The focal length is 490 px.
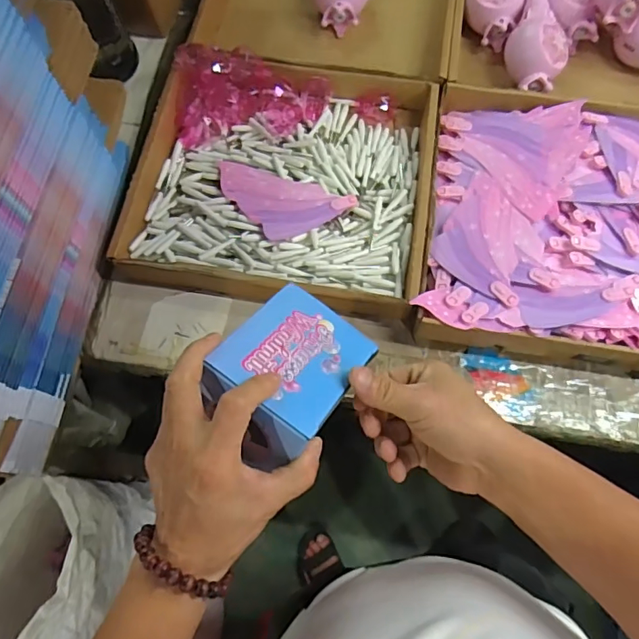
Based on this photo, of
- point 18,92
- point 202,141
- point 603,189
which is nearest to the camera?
point 18,92

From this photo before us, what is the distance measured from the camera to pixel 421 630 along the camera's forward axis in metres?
0.296

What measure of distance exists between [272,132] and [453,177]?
263 mm

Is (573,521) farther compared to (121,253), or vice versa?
(121,253)

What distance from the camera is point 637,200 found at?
602mm

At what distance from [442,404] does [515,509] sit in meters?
0.081

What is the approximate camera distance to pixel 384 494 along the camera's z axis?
125.4cm

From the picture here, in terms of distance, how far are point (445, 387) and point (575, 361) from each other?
34.3 cm

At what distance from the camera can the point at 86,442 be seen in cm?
71.6

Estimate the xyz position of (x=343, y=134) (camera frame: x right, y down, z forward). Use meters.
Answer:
(0.035, -0.270, 0.719)

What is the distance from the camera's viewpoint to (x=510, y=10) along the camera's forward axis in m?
0.719

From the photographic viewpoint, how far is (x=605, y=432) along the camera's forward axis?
57.3cm

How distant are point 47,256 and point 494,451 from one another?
1.589 feet

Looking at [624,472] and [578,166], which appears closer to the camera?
[578,166]

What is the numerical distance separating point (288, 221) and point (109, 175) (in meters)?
0.237

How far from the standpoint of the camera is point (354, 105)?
734 millimetres

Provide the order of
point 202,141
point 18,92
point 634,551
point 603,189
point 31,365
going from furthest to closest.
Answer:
1. point 202,141
2. point 603,189
3. point 31,365
4. point 18,92
5. point 634,551

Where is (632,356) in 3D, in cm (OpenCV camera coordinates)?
(36.9, 4.3, 58.0)

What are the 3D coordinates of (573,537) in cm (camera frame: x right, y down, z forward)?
(15.3, 13.1, 29.6)

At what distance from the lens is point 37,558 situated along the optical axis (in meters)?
0.853

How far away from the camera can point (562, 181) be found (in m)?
0.617

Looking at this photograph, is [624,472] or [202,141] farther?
[624,472]

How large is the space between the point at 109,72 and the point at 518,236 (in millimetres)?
615
